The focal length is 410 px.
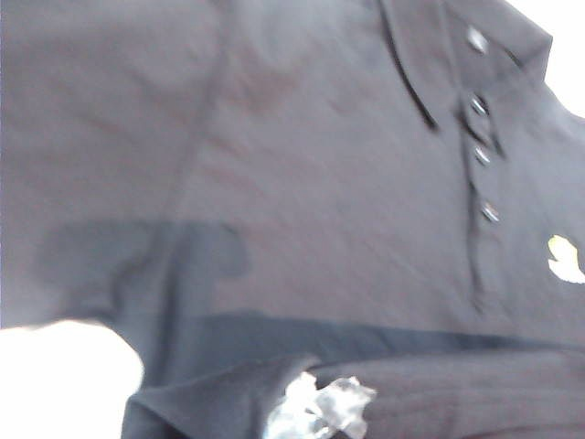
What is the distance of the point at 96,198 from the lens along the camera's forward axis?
181 mm

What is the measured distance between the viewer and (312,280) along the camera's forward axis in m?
0.227

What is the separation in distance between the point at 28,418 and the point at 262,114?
0.174 metres

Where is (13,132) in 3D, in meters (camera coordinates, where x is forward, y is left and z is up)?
(0.172, 0.119, 0.037)

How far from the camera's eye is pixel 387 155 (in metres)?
0.272

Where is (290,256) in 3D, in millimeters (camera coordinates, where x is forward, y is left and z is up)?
(223, 5, -19)

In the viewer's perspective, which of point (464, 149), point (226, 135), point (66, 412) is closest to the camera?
point (66, 412)

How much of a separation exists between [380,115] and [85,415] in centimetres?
23.4

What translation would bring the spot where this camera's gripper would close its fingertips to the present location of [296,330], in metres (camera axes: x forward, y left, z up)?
(0.121, -0.007, -0.019)

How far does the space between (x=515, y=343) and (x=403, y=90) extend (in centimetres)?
19.8

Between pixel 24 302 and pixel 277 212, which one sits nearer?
pixel 24 302

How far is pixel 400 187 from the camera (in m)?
0.273

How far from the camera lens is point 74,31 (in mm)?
193

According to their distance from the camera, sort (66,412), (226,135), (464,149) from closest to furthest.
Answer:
(66,412) < (226,135) < (464,149)

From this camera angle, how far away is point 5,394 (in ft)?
0.493

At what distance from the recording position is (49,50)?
18.6 centimetres

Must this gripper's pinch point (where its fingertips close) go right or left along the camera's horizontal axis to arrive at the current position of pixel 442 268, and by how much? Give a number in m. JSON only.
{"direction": "right", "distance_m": 0.106}

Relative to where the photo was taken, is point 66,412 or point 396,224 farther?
point 396,224

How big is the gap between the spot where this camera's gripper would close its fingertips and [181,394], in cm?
9.4

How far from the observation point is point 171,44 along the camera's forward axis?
217mm

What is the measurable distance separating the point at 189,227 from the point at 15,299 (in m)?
0.073

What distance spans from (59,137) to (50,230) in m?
0.042

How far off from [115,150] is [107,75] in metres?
0.038

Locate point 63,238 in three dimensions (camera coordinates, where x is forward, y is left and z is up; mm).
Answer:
(172, 97, -7)

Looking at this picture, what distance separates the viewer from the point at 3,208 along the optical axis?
0.164 meters

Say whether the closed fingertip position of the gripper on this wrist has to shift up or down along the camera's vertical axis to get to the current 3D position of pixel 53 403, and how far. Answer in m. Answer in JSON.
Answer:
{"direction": "down", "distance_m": 0.031}

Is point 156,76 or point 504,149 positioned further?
point 504,149
